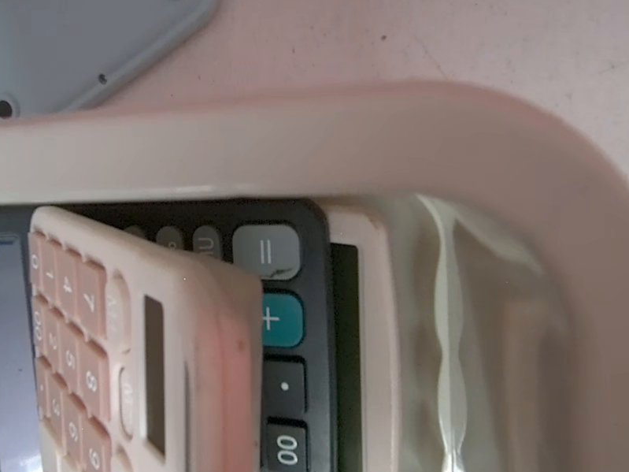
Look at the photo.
How far is the pink calculator located at <149, 364> located from the black calculator located at <286, 380>?
=> 0.085 m
Give me the depth of the black calculator located at <286, 380>.
=> 0.180 m
Estimate how far from the lens the pink calculator located at <149, 364> is.
=> 0.101 m
distance from camera to the point at <512, 26>?
=> 0.201 m
Need depth of the point at <20, 354> from the camera.
=> 0.191 m
Given the point at <168, 269> and the point at <371, 146>, return the one closer to the camera.
=> the point at <371, 146>
How far is the point at <195, 418> located from the point at <20, 354>?
=> 0.147 m
